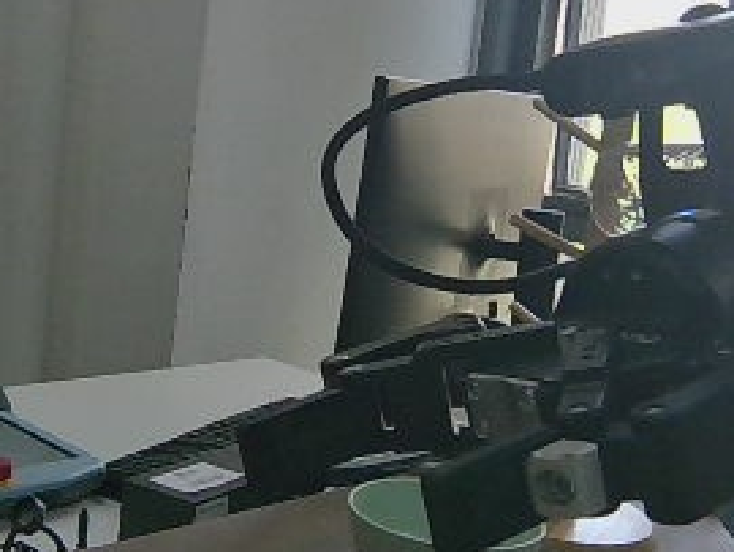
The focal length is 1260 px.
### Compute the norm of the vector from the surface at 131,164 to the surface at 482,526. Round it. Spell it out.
Two hundred twenty-nine centimetres.

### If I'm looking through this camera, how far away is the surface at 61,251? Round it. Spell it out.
Two hundred sixty-seven centimetres.

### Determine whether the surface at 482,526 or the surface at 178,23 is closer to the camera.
The surface at 482,526.

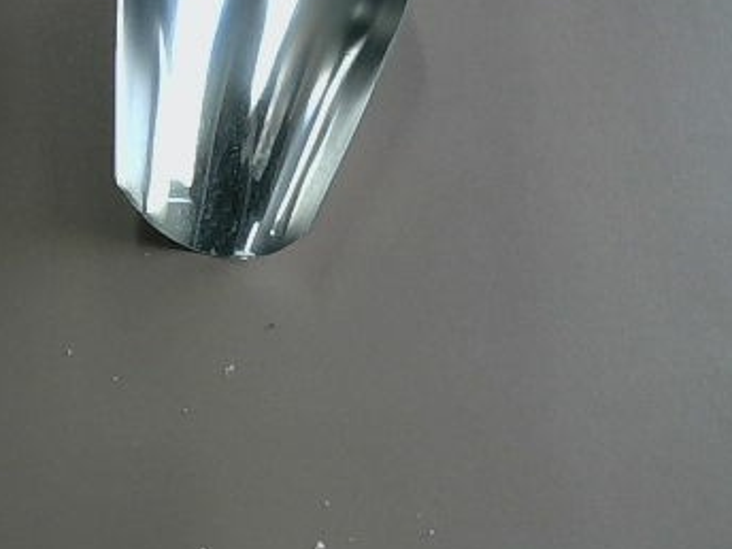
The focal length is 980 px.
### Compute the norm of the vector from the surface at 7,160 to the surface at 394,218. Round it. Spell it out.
Fourteen centimetres.

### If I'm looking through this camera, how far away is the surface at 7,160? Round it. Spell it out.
Thirty-five centimetres.

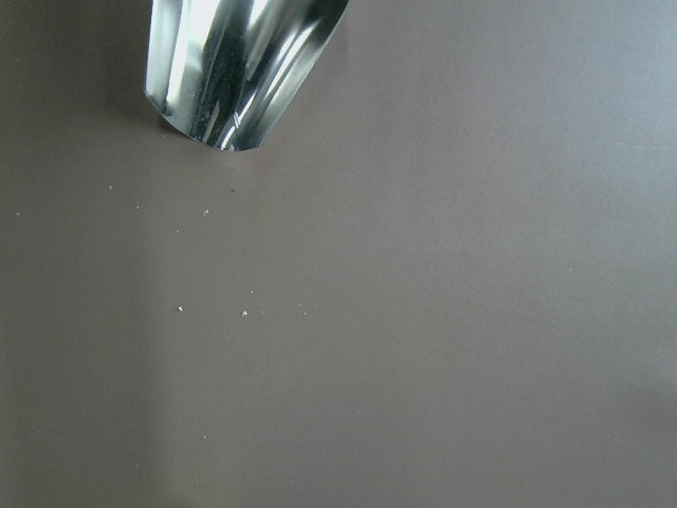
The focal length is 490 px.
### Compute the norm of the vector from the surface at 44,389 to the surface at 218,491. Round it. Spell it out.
Thirteen centimetres.

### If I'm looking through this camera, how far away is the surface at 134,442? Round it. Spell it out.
Thirty-one centimetres.

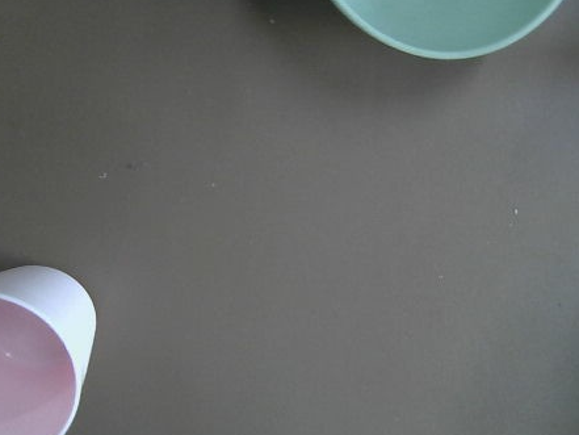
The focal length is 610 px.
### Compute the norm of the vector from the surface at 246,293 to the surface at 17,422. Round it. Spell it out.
Twelve centimetres.

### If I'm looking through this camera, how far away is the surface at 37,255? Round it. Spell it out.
Thirty-two centimetres.

